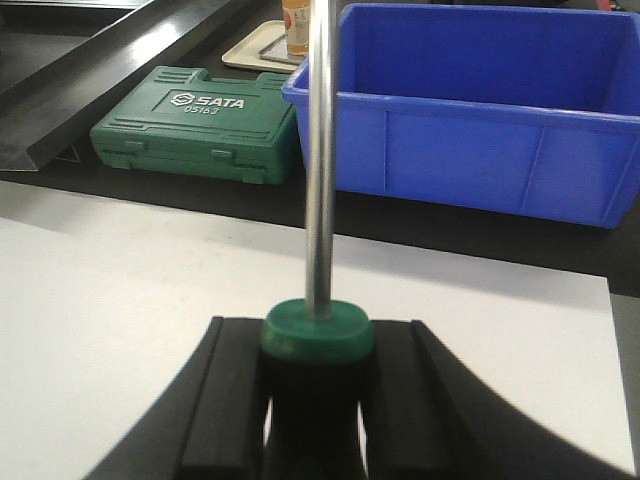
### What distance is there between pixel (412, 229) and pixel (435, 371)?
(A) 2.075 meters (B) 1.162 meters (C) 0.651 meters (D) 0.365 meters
(C) 0.651 meters

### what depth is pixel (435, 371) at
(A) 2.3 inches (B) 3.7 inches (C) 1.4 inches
(B) 3.7 inches

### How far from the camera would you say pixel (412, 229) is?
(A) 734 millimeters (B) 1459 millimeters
(A) 734 millimeters

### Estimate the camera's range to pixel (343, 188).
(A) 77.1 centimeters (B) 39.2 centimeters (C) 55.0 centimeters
(A) 77.1 centimeters

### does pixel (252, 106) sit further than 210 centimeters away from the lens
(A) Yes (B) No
(B) No

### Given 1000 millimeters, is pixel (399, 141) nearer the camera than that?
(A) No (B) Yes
(B) Yes

